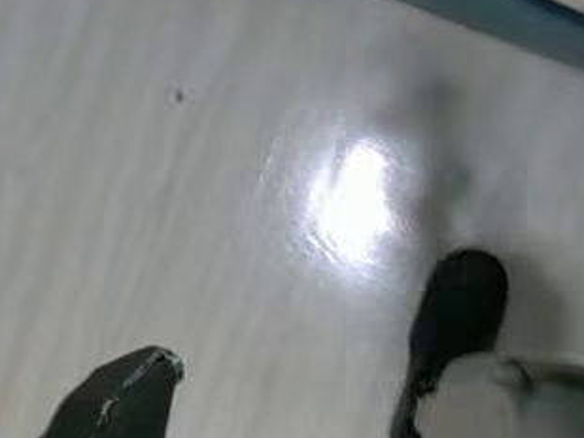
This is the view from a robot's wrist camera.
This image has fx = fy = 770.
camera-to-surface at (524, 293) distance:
61.6 cm
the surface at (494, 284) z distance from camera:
57.4 cm
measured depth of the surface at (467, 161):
62.9 cm
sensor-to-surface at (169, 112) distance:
67.6 cm
